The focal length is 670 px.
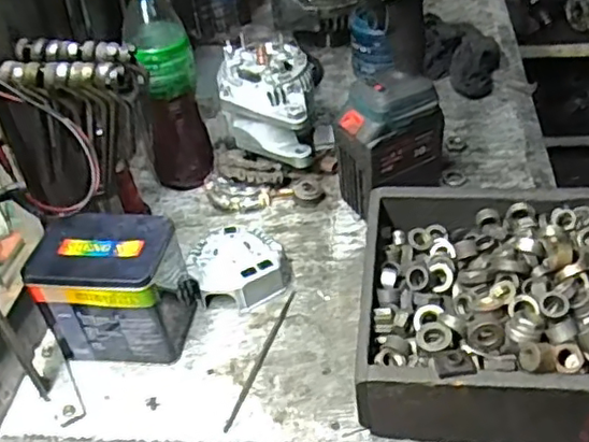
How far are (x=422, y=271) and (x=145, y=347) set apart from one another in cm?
28.5

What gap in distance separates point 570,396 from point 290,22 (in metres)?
0.773

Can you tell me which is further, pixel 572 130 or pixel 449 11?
pixel 572 130

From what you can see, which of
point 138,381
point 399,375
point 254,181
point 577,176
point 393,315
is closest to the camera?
point 399,375

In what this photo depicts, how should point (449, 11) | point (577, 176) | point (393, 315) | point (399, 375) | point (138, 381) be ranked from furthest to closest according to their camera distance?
point (577, 176)
point (449, 11)
point (138, 381)
point (393, 315)
point (399, 375)

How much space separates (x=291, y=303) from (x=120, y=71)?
297 mm

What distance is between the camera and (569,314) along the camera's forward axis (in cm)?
53.9

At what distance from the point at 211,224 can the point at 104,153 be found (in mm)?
208

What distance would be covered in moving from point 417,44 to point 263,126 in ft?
0.759

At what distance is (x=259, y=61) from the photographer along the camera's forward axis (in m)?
0.860

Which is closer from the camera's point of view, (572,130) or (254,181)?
(254,181)

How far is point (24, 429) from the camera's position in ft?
2.129

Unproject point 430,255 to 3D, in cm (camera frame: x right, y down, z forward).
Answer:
(14.0, 3.5, 67.9)

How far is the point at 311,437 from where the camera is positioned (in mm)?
612

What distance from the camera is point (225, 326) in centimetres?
71.8

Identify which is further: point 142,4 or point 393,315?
point 142,4

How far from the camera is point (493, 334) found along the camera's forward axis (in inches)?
21.79

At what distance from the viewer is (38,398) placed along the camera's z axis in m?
0.671

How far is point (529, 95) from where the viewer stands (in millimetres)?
1000

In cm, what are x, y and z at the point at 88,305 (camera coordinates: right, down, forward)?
(-19.5, 8.1, 64.2)

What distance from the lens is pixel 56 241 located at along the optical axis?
658mm

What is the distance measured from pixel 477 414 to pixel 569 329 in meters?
0.103

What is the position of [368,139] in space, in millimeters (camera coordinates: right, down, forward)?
(81, -89, 727)
